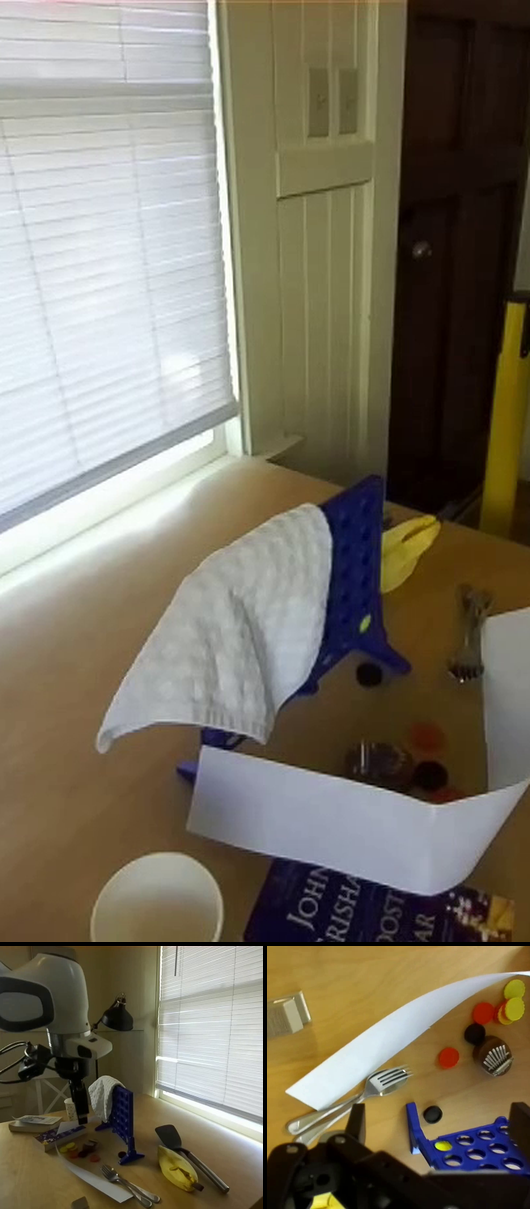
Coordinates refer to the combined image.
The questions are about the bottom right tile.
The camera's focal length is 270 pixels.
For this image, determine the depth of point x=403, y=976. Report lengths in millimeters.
350 mm or so.
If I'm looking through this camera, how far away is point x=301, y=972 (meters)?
I'd estimate 0.316 m.
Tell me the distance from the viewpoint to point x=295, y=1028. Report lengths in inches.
About 11.3 in.
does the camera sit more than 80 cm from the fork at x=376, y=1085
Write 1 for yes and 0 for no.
0
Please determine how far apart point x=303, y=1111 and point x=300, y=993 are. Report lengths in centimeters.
They're about 16.7 cm apart.
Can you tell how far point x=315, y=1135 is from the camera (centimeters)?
Depth: 40.0 cm.
